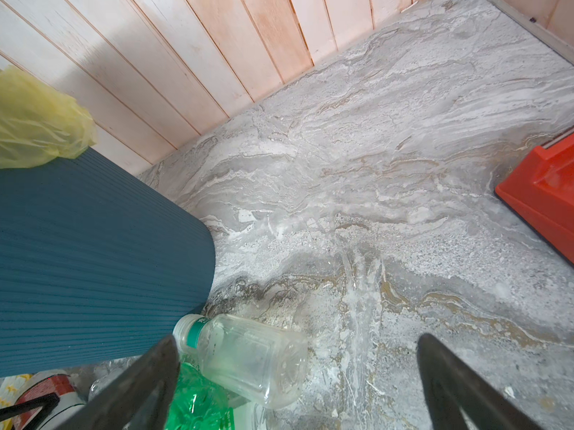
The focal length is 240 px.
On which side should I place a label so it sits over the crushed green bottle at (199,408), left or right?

left

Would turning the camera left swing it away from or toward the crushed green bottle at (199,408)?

toward

